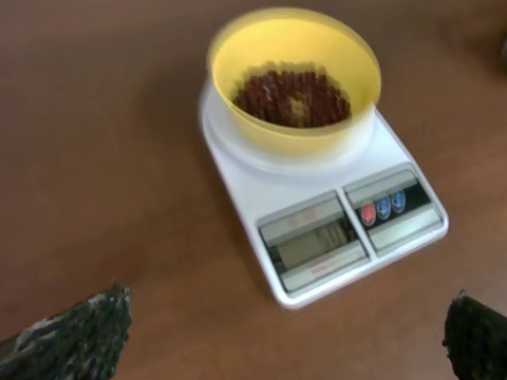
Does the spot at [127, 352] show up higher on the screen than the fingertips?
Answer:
no
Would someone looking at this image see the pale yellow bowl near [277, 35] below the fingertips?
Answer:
no
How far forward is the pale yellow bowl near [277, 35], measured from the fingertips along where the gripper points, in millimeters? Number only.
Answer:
233
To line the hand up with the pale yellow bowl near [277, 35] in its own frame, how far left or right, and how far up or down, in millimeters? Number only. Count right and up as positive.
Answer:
-13, 63
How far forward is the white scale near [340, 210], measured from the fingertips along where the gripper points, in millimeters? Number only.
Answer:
158
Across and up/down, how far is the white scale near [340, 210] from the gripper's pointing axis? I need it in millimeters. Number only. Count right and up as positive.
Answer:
36, -57
